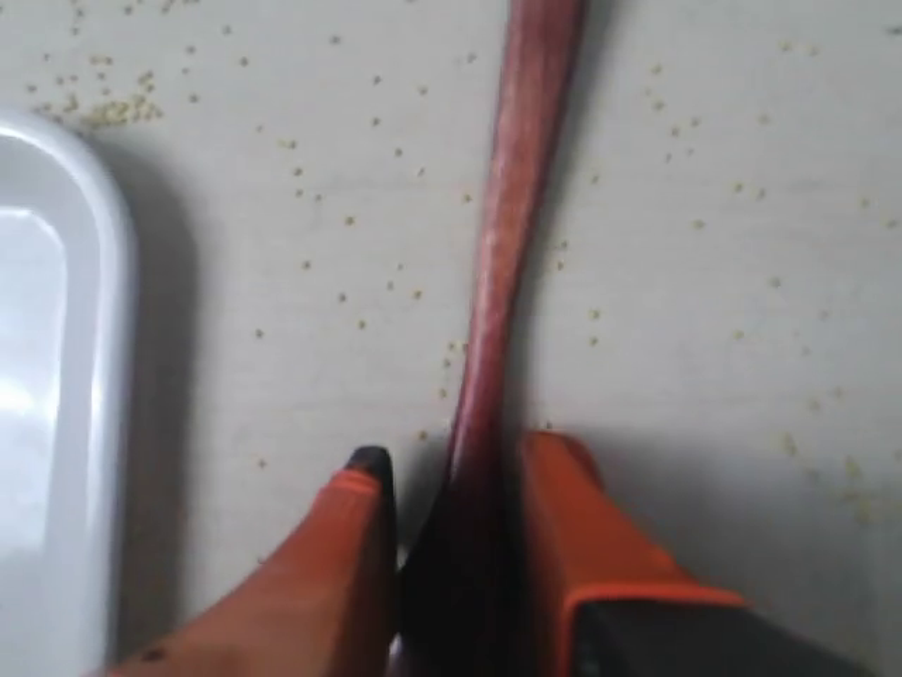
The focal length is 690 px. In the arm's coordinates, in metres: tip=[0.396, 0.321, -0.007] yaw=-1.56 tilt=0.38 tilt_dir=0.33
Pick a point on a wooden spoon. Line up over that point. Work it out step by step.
Wooden spoon: at (515, 212)
Where the gripper would land: (458, 504)
Offset right in the picture ≈ 0.009 m
Offset up in the picture ≈ 0.051 m
Picture right, in the arm's axes = (cos(yaw), sin(yaw)) = (cos(-1.56), sin(-1.56)) = (0.011, -1.000)
Picture up, in the arm's axes = (-sin(yaw), cos(yaw)) = (1.000, 0.011)
Move = offset right × picture right + offset up × picture up = 0.009 × (0.011, -1.000) + 0.051 × (1.000, 0.011) = (0.051, -0.008) m
New position = tip + move = (0.396, 0.321) + (0.051, -0.008) = (0.447, 0.313) m
Length of the move = √(0.051² + (-0.008)²) = 0.052 m
Lined up before the move (within 0.02 m)? 0.052 ≥ 0.02, so no
